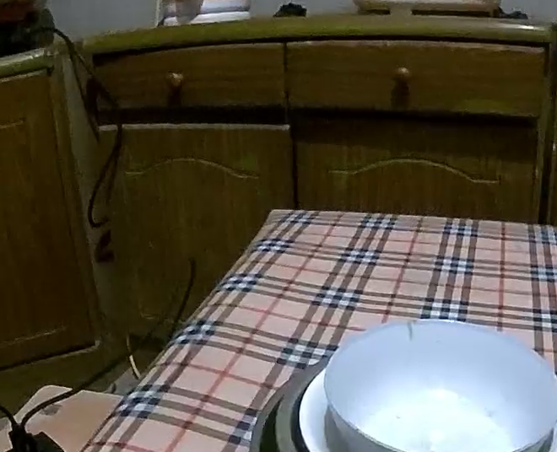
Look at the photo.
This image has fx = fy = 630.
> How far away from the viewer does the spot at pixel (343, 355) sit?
approximately 34.7 cm
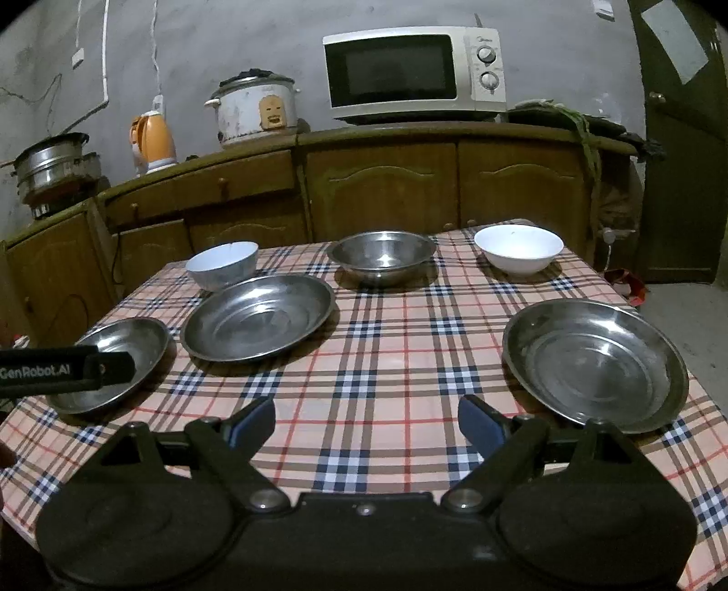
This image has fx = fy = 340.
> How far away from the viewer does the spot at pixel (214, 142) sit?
approximately 118.1 cm
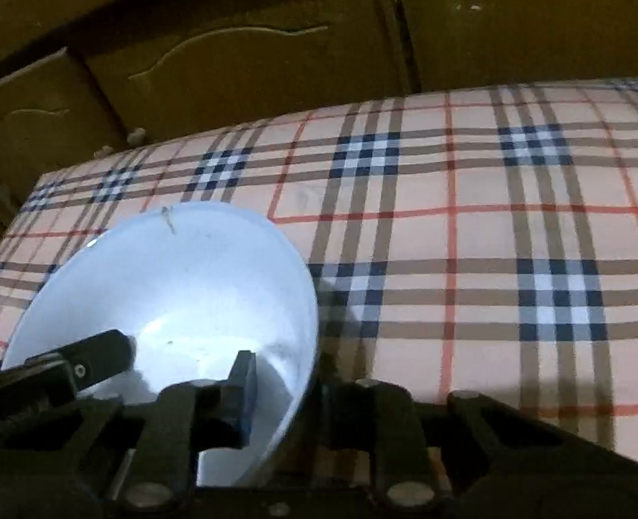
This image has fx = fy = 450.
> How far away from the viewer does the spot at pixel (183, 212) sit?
approximately 16.3 cm
